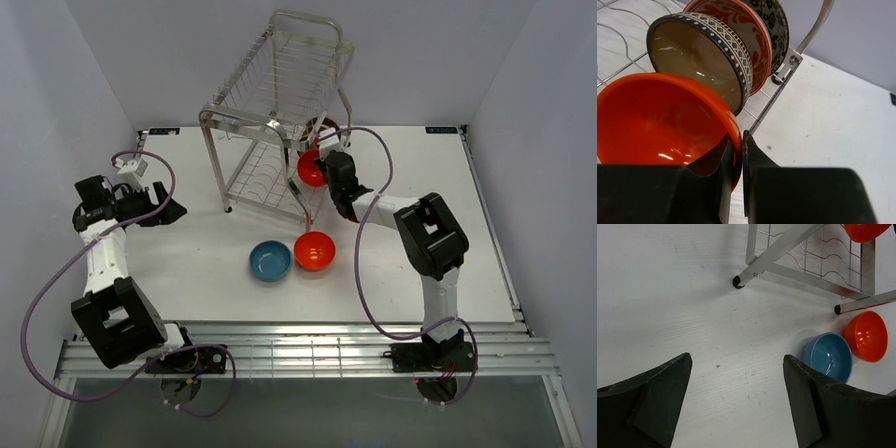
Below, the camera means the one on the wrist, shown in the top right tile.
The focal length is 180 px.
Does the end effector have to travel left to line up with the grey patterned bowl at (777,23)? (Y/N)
N.
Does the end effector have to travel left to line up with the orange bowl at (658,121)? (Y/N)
Y.
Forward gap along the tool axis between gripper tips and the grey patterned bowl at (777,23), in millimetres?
105 mm.
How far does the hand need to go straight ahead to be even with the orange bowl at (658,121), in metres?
0.02 m.
